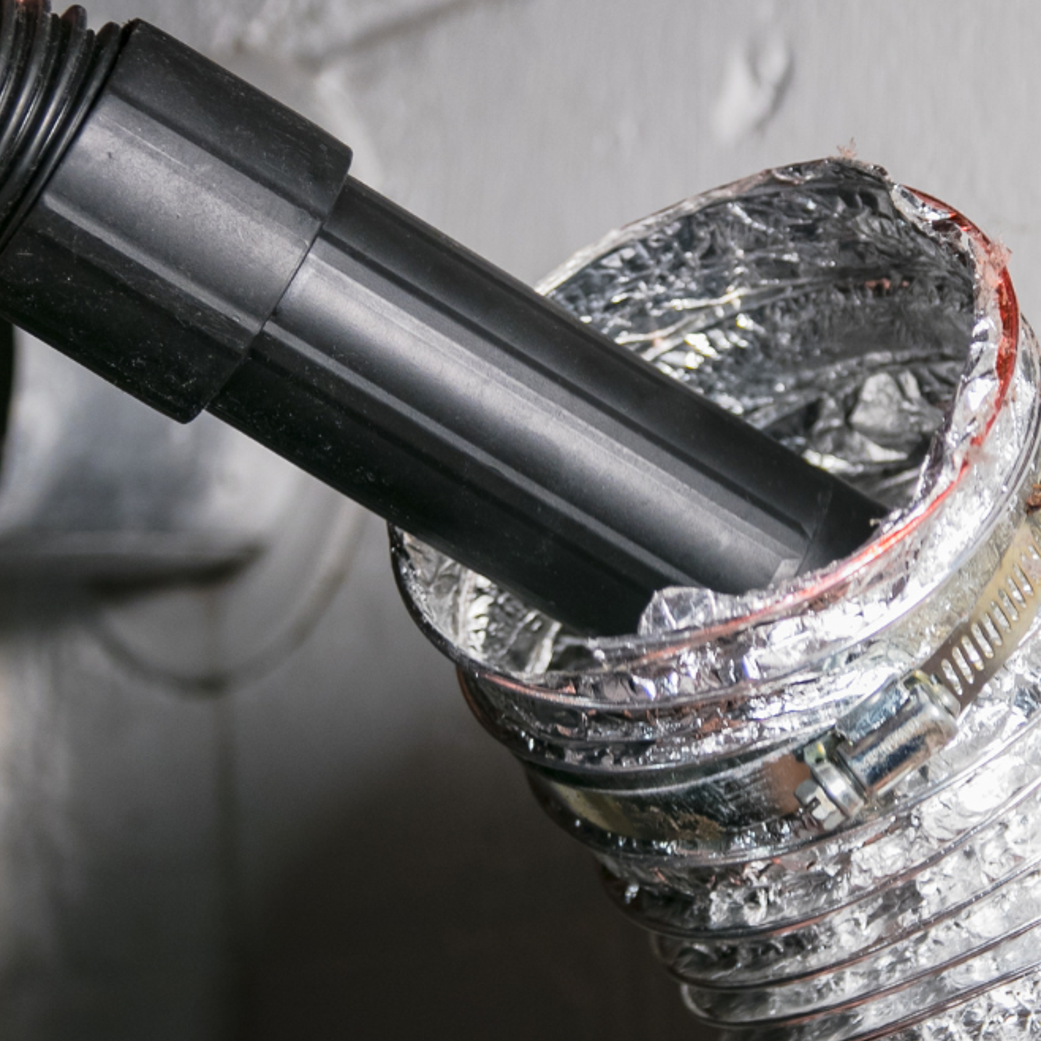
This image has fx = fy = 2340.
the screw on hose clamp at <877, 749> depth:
0.344 metres
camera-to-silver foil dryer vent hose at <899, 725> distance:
0.343 metres
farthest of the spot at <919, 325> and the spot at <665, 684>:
The spot at <919, 325>
